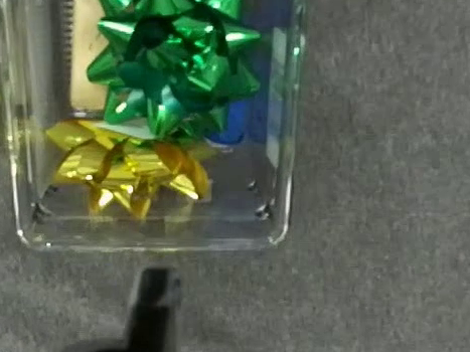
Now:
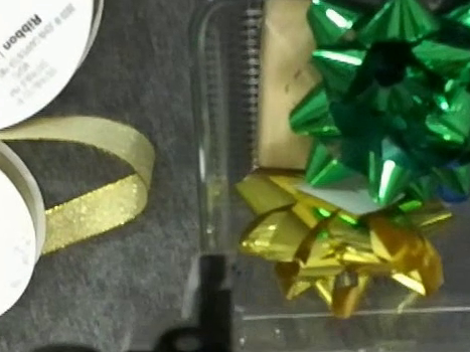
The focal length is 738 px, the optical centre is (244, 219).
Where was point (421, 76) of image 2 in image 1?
[179, 43]
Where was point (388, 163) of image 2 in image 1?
[163, 107]
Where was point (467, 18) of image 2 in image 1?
[212, 1]
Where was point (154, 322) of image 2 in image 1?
[1, 242]
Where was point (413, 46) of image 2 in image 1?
[173, 20]
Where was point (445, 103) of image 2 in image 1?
[201, 62]
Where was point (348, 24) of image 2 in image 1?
[127, 1]
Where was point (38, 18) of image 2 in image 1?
out of view
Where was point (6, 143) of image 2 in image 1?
out of view
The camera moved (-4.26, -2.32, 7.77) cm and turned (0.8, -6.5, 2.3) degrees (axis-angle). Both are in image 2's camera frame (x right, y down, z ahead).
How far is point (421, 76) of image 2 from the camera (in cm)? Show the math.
Same point in image 1: (179, 43)
Lens distortion: small
Corrected for the turn = (179, 43) rotated by (-0.8, 6.5, -2.3) degrees = (256, 56)
Parallax in x = 256 - 421 = -165 px
Pixels from centre = 256 - 244 = 12 px
Depth = (focal length × move right - pixels from centre × move ahead) / parallax = (738 × (-4.26) - 12 × 7.77) / (-165) = (-3143.88 - 93.24) / (-165) = -3237.12 / (-165) = 19.6 cm
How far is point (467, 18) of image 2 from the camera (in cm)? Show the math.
Same point in image 1: (212, 1)
Lens distortion: small
Corrected for the turn = (212, 1) rotated by (-0.8, 6.5, -2.3) degrees = (287, 12)
Parallax in x = 287 - 467 = -180 px
Pixels from centre = 287 - 244 = 43 px
Depth = (focal length × move right - pixels from centre × move ahead) / parallax = (738 × (-4.26) - 43 × 7.77) / (-180) = (-3143.88 - 334.11) / (-180) = -3477.99 / (-180) = 19.3 cm
